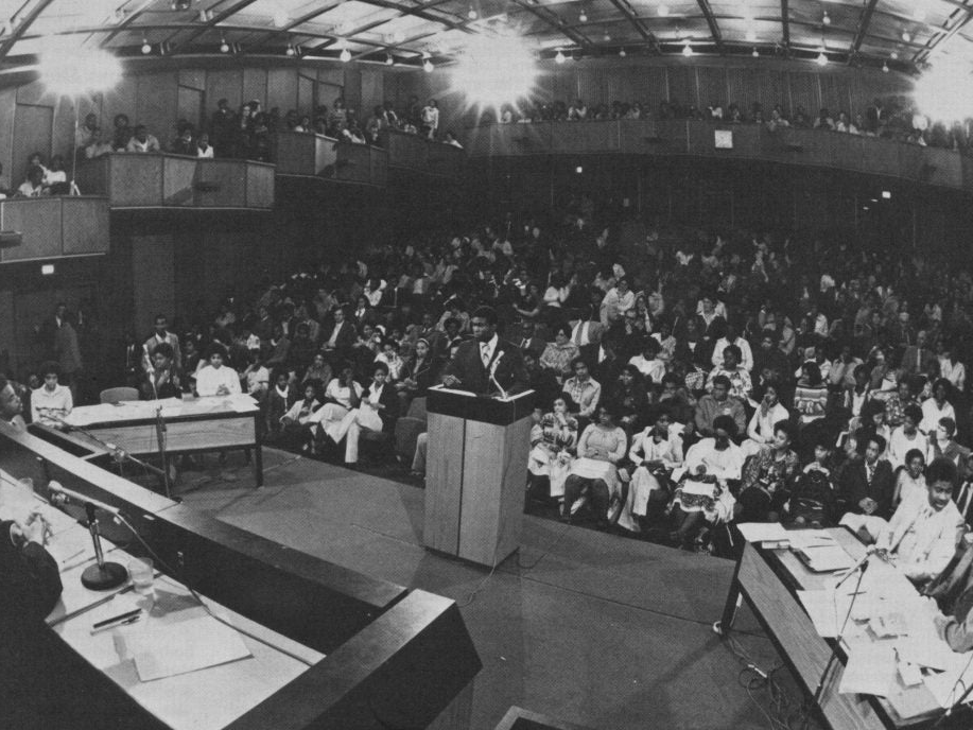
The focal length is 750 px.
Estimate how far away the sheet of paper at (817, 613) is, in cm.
291.0
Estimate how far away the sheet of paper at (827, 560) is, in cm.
332.8
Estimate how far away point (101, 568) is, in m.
2.461
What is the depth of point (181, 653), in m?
2.104
